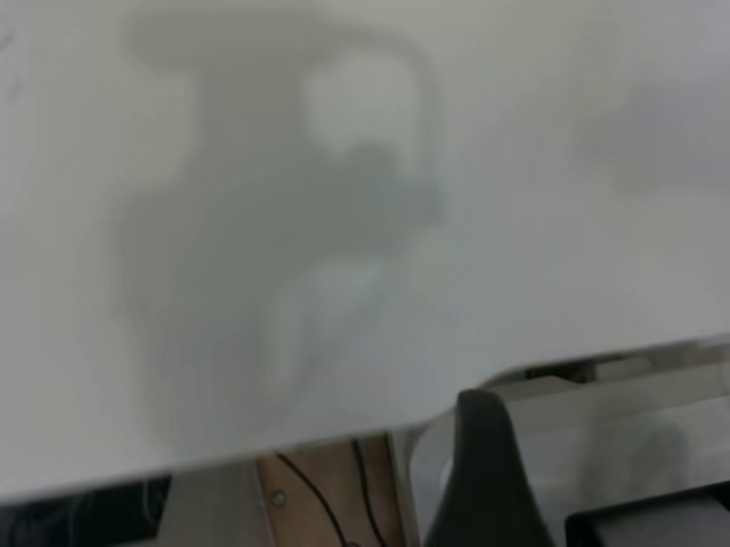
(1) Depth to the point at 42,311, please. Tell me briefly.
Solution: 37.0 centimeters.
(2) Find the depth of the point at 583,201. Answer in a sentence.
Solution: It's roughly 38.7 centimeters from the lens.
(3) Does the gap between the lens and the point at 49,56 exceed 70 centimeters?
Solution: No.
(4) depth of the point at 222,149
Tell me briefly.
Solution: About 35.8 centimeters from the camera.
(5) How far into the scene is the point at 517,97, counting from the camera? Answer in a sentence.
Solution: That's 36.8 centimeters.
